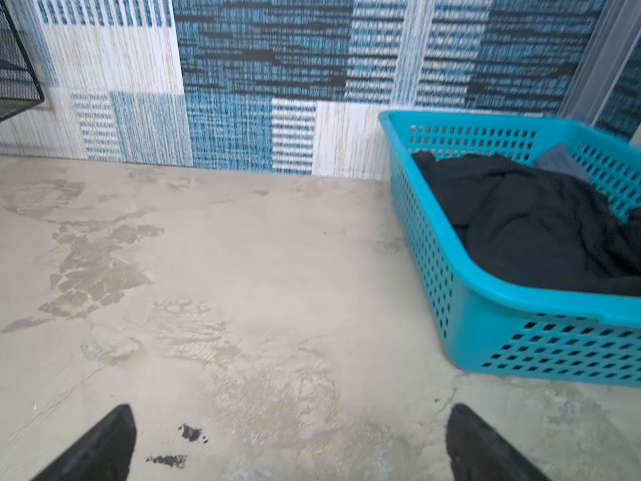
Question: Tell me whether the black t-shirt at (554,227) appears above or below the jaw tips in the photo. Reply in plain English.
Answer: In the photo, the black t-shirt at (554,227) is above the jaw tips.

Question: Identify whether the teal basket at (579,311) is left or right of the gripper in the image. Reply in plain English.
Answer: To center on the teal basket at (579,311), the arm must translate right.

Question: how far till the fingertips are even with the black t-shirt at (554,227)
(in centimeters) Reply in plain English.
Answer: Along the gripper's pointing direction, the black t-shirt at (554,227) lies ahead of the fingertips by 22.3 centimetres.

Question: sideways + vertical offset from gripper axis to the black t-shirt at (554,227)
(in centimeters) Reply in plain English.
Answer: The in-plane displacement from the gripper axis to the black t-shirt at (554,227) amounts to 26.2 centimetres right and 3.6 centimetres down.

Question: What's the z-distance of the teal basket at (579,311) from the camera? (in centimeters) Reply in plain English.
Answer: The camera sees the teal basket at (579,311) at a depth of 15.3 centimetres.

